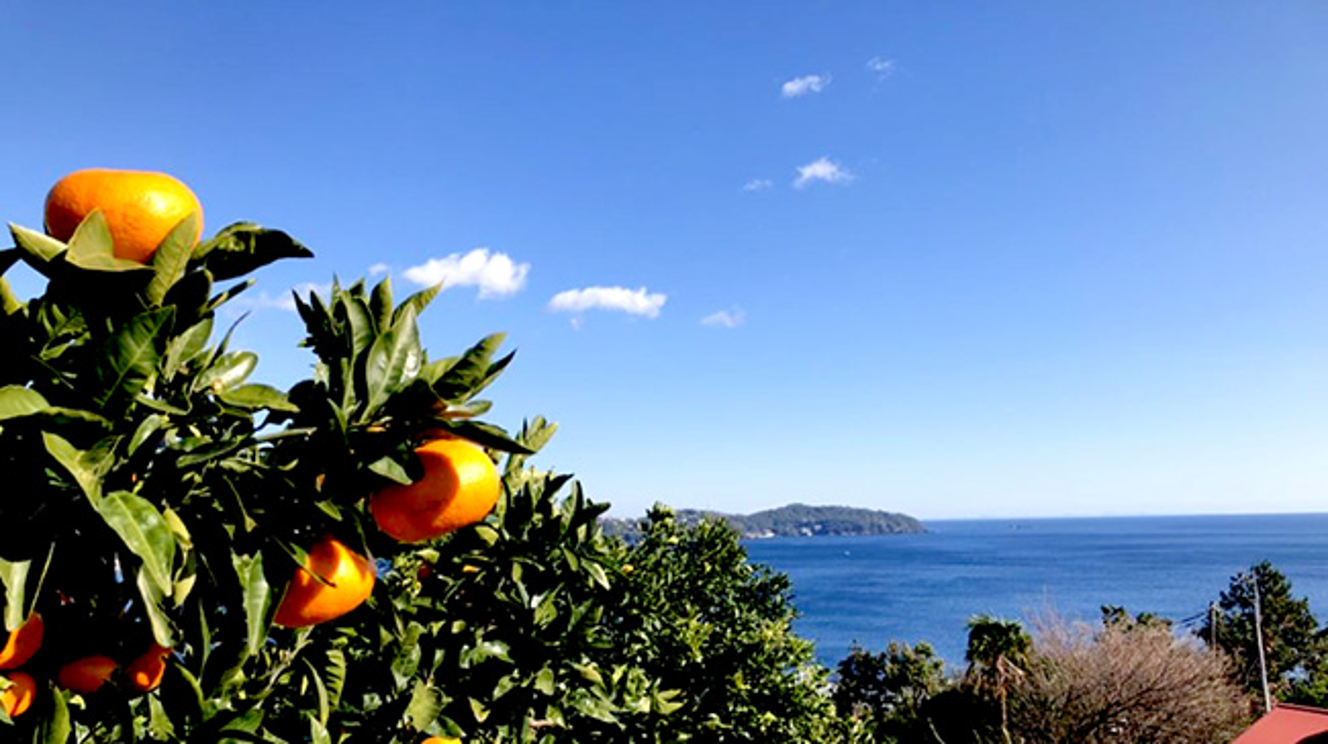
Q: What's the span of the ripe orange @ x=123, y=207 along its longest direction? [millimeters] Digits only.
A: 70
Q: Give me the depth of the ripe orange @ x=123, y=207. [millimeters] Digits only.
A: 412
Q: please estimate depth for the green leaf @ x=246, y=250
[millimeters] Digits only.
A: 422
